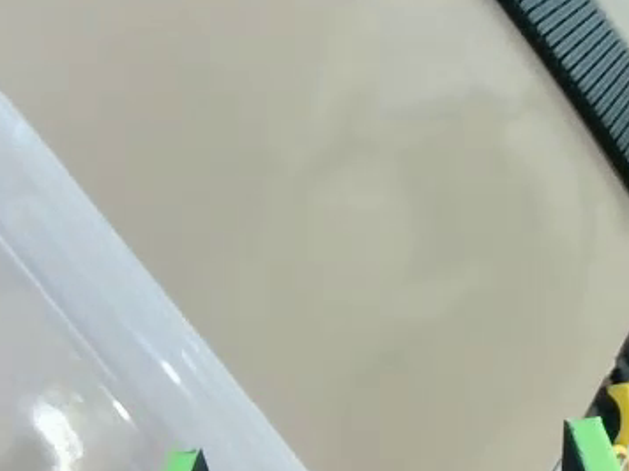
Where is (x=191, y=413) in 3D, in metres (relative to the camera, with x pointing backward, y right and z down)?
(-0.382, -0.077, 0.110)

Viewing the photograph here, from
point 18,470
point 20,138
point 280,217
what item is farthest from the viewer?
point 280,217

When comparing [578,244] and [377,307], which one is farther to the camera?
[578,244]

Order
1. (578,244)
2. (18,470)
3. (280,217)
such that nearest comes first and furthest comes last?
(18,470)
(280,217)
(578,244)

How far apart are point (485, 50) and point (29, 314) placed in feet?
1.645

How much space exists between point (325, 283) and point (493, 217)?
19.1 cm

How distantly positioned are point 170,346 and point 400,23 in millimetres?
405

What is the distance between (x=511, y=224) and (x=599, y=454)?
1.582ft

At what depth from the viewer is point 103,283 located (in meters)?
0.307

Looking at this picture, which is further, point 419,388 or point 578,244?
point 578,244

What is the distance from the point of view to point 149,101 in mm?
435

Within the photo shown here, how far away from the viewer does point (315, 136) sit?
0.493 metres

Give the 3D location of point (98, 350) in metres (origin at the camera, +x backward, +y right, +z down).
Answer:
(-0.368, -0.131, 0.068)

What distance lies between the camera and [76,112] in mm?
407

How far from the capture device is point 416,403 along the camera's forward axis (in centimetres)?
46.8

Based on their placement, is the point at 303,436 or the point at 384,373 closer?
the point at 303,436

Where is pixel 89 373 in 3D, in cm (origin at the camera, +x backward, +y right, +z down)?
(-36.2, -13.5, 8.1)

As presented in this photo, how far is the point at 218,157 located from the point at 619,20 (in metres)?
0.646

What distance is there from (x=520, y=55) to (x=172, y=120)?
40.8cm

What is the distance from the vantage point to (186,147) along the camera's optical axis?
43.9cm

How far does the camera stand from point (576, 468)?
112mm

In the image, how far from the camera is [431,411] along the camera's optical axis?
0.472 meters

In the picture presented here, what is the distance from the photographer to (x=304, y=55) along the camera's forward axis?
0.512 metres
